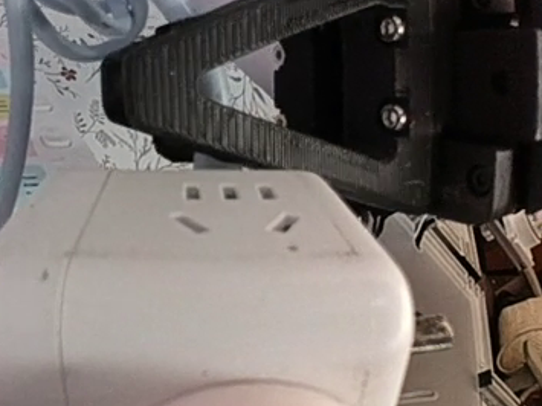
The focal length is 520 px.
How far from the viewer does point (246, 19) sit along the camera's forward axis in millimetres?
105

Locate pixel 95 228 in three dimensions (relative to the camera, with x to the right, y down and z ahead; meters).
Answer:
(-0.024, 0.004, 0.067)

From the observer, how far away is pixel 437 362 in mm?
750

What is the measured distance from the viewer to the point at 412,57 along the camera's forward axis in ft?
0.389

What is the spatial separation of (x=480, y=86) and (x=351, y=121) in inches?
1.36

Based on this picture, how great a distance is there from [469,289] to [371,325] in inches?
40.78

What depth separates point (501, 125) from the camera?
120 millimetres

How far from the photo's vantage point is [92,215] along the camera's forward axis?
0.071 m

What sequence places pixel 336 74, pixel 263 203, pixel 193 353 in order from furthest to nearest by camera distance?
pixel 336 74 > pixel 263 203 > pixel 193 353

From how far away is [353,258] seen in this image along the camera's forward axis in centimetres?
6.5

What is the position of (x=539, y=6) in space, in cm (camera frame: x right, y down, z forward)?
(6.8, -4.6, 11.1)

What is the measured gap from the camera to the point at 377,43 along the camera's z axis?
0.397 ft

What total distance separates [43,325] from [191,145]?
62 mm

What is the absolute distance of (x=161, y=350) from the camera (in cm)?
5.6

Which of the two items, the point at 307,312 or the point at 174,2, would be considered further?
the point at 174,2

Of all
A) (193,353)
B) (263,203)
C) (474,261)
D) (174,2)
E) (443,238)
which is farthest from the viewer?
(474,261)

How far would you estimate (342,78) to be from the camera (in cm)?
13.2

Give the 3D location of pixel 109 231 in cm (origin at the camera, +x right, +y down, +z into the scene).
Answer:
(-2.1, 0.4, 6.6)

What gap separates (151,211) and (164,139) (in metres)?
0.036

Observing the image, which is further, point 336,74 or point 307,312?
point 336,74

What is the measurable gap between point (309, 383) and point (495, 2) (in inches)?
4.28

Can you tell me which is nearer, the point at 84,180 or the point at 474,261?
the point at 84,180

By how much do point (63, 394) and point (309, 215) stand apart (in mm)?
42
